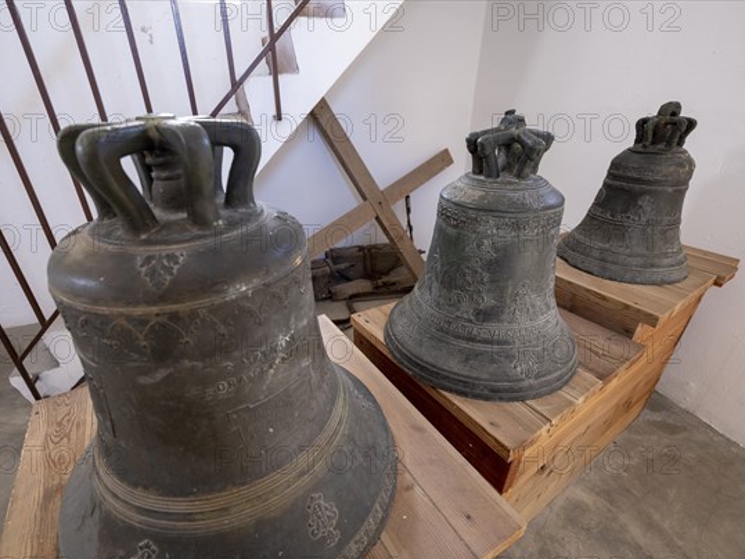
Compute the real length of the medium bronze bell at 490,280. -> ~29 inches.
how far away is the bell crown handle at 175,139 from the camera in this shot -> ~25 inches.
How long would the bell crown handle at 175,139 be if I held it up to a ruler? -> ~10 inches.
